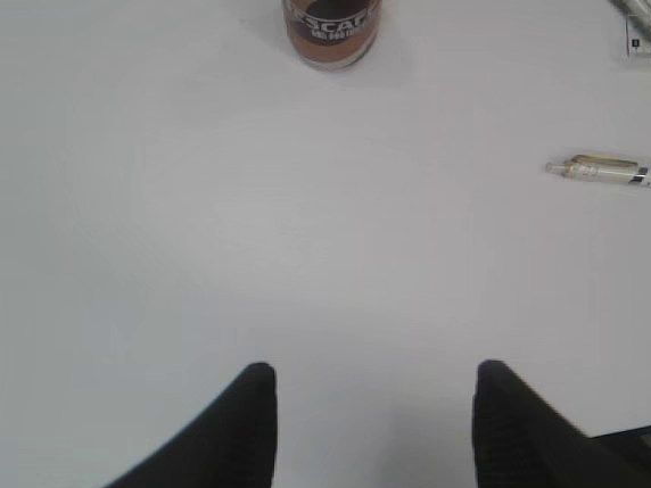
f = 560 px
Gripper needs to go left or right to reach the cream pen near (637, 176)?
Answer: Right.
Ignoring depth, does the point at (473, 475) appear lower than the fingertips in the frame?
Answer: Yes.
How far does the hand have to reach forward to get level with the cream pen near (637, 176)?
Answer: Approximately 10.1 in.
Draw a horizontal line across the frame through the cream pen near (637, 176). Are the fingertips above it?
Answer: No.
